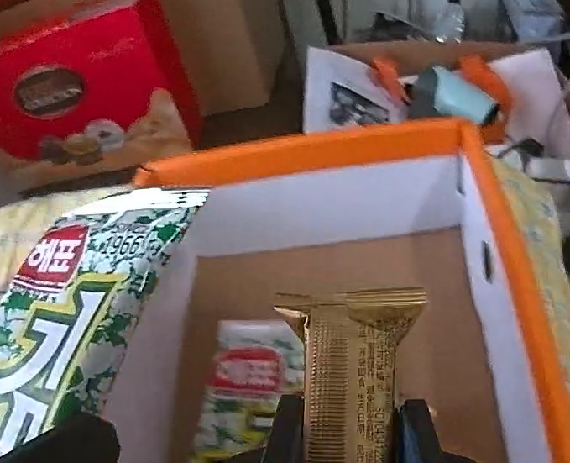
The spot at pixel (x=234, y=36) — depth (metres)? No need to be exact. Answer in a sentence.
It's 0.66 m away.
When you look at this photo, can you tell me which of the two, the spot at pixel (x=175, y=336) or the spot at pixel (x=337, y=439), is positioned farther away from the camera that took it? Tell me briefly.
Probably the spot at pixel (x=175, y=336).
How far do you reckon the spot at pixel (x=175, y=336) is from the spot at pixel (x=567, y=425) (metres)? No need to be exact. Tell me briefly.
~0.20 m
